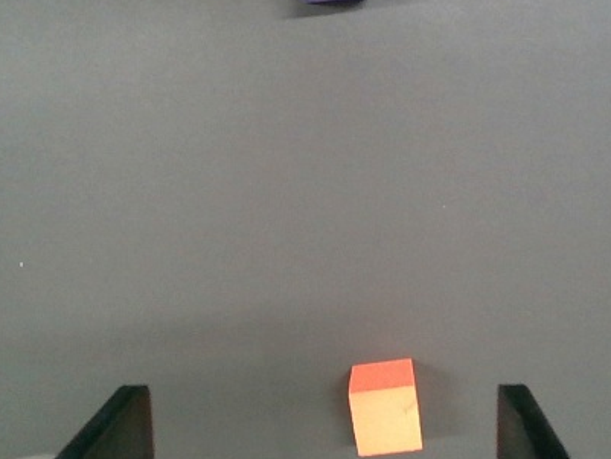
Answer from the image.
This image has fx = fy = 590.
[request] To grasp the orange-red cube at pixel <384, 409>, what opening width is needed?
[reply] Around 6.4 cm
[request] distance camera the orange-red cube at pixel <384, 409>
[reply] Around 53.8 cm
